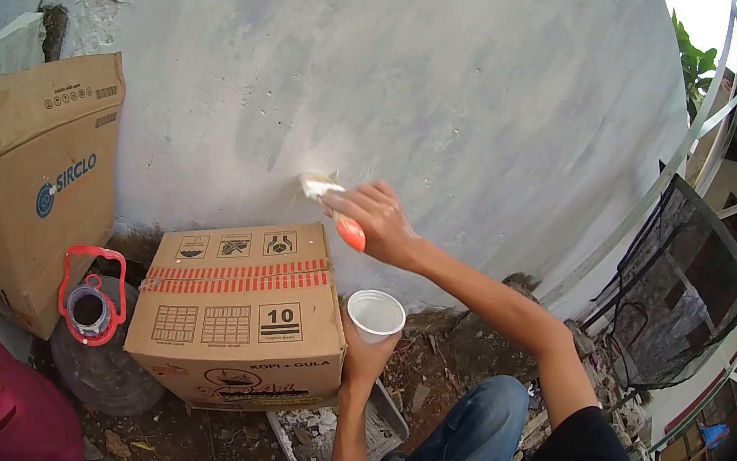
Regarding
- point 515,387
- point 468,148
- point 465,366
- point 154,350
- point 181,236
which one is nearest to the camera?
point 154,350

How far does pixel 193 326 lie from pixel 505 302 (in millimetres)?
374

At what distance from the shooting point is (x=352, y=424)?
326 millimetres

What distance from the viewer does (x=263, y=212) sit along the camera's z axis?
479 millimetres

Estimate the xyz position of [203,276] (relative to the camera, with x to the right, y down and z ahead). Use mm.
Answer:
(-223, 65, 338)

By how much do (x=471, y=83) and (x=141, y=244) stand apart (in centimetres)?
71.9

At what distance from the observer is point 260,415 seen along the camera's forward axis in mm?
473

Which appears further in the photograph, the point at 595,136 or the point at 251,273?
the point at 595,136

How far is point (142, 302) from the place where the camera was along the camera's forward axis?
28.3 cm

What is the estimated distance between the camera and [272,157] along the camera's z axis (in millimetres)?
416

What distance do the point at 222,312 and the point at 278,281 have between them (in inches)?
3.23

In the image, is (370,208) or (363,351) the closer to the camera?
(370,208)

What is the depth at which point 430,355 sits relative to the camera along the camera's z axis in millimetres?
825

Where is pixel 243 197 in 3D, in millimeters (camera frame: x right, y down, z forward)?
(-215, -56, 455)

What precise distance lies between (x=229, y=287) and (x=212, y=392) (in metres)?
0.178

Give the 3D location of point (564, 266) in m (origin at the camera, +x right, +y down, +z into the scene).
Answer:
(0.770, 0.148, 0.920)

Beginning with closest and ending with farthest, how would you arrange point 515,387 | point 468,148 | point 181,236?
point 515,387 < point 181,236 < point 468,148

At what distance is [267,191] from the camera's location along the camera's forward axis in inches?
18.01

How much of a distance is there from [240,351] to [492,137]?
513 millimetres

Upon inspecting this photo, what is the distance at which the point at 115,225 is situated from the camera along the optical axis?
422 mm

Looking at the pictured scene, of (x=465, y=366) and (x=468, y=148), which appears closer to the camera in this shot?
(x=468, y=148)

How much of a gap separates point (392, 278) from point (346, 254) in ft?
0.480

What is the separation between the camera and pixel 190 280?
0.328 meters
